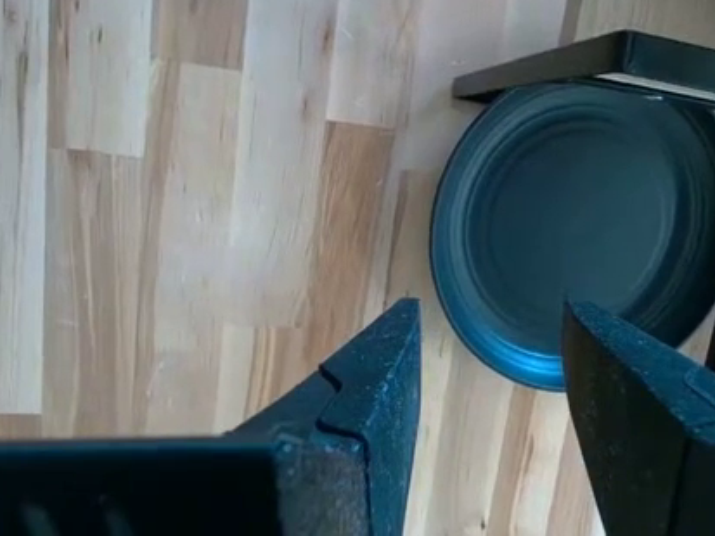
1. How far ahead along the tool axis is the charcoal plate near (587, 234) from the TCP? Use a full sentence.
Along where the gripper points, the separation between its tips and the charcoal plate near (587, 234) is 9.0 in.
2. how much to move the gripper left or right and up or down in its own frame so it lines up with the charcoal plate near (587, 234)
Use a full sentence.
To line the gripper up with the charcoal plate near (587, 234) in its own frame, it should move 3.1 in right and 2.8 in down.
